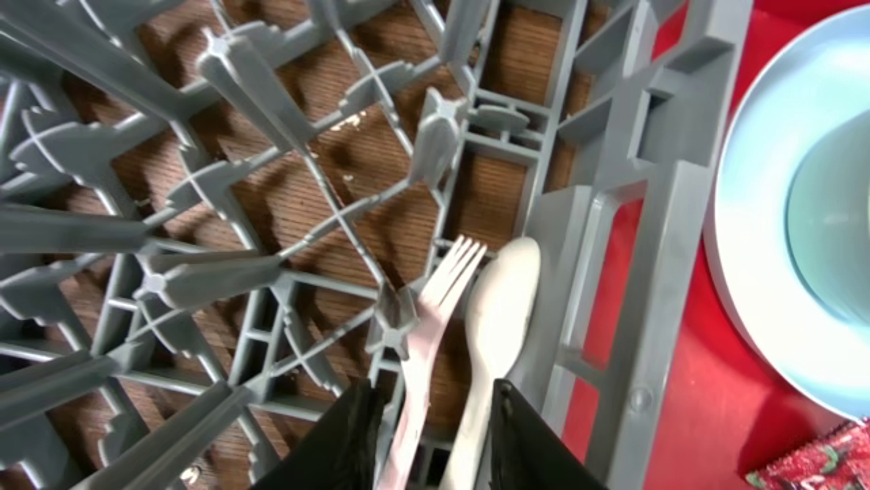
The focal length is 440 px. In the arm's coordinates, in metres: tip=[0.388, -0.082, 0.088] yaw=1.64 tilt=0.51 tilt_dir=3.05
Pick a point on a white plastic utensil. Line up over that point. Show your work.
White plastic utensil: at (503, 294)
Going straight down, the gripper lands at: (420, 358)
Error right in the picture ≈ 0.029 m
Error up in the picture ≈ 0.019 m
Picture right, in the arm's axes = (cos(yaw), sin(yaw)) = (cos(1.64), sin(1.64)) = (-0.069, 0.998)
Picture up, in the arm's axes = (-sin(yaw), cos(yaw)) = (-0.998, -0.069)
Move = error right * picture right + error up * picture up = 0.029 * (-0.069, 0.998) + 0.019 * (-0.998, -0.069) = (-0.021, 0.028) m
Target = tip + move = (0.388, -0.082) + (-0.021, 0.028) = (0.367, -0.054) m
Distance to move = sqrt((-0.021)^2 + 0.028^2) = 0.035 m
Lined up to begin with (within 0.02 m)? 0.035 >= 0.02, so no
